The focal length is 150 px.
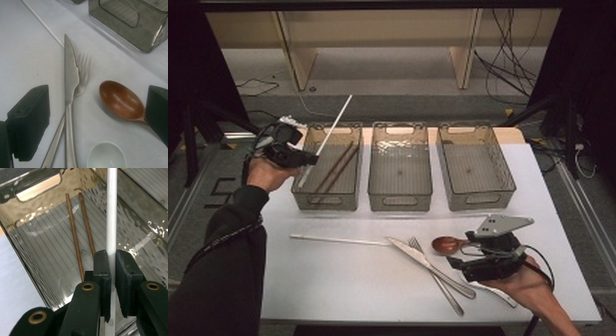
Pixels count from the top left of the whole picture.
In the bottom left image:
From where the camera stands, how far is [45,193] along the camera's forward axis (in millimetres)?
291

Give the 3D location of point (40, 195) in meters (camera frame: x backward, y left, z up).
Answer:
(-0.288, 0.080, 0.104)

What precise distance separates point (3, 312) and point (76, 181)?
0.848 ft

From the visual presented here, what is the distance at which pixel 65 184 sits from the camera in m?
0.295

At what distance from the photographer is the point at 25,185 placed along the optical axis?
0.258 metres

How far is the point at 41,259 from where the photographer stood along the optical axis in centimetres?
26.1

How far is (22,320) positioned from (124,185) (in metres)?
0.244

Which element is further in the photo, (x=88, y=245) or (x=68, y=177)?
(x=68, y=177)

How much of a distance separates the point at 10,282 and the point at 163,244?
0.766ft

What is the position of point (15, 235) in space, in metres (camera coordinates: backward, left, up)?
(-0.250, 0.108, 0.026)

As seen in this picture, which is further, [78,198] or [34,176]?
[78,198]

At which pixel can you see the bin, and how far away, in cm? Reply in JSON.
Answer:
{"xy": [38, 262], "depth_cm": 26.0}

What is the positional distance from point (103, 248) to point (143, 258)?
6.9cm

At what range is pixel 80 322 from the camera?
0.051 m

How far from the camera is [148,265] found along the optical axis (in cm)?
23.7

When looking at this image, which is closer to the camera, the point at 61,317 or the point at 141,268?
the point at 61,317

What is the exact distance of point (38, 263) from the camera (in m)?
0.259

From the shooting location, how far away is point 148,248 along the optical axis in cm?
21.2
